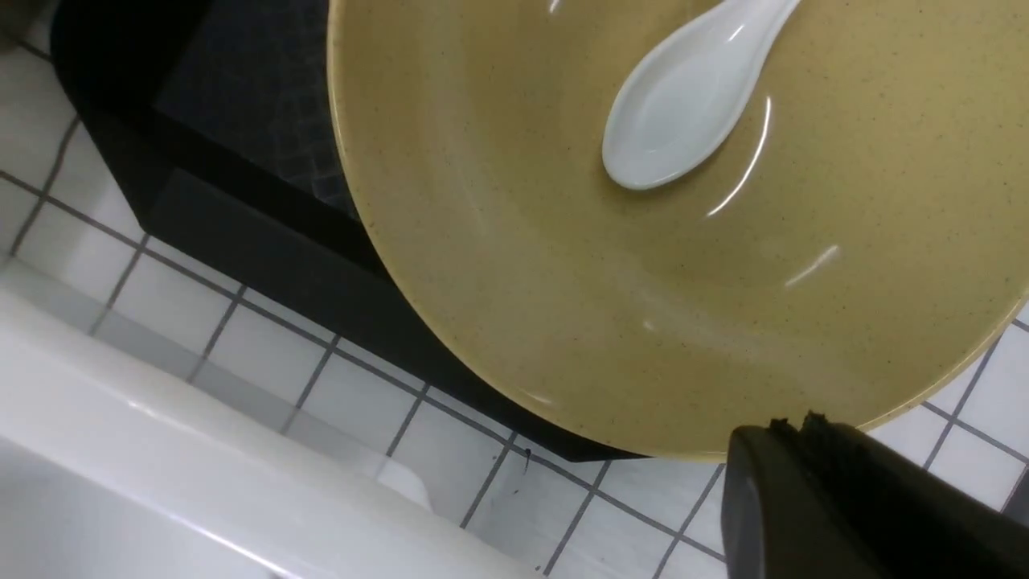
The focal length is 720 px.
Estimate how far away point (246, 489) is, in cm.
14.2
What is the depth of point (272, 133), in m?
0.263
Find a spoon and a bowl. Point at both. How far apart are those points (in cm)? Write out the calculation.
Spoon: at (675, 129), depth ≈ 25.3 cm
Bowl: at (562, 264), depth ≈ 24.5 cm
Offset in the image plane ≈ 6.2 cm
Depth offset = 25.3 - 24.5 = 0.8 cm
Distance = sqrt(offset in the image plane^2 + depth offset^2) = sqrt(6.2^2 + 0.8^2) = 6.3 cm
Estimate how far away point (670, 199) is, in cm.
26.2
